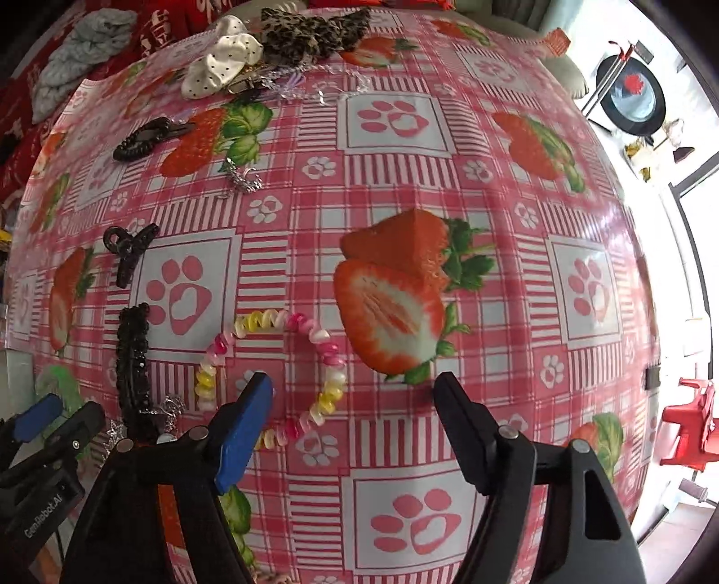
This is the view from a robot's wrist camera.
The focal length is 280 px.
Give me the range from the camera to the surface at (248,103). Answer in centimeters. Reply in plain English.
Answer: Seen from the camera, the surface at (248,103) lies at a depth of 16.2 centimeters.
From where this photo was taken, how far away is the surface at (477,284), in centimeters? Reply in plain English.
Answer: The surface at (477,284) has a depth from the camera of 13.2 centimeters.
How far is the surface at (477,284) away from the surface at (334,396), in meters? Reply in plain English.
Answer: As the crow flies, the surface at (477,284) to the surface at (334,396) is 0.089 meters.
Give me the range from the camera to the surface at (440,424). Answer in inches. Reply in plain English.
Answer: The surface at (440,424) appears at a camera distance of 4.6 inches.
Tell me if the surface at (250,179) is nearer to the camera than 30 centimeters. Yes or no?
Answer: yes
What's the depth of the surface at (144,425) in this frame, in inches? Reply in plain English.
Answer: The surface at (144,425) is at a depth of 4.3 inches.
